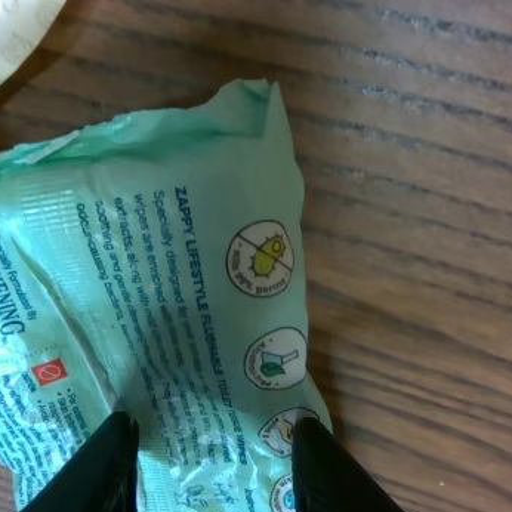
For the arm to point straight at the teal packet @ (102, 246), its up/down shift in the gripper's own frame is forty-two millimetres up.
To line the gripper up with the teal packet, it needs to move twenty millimetres left.
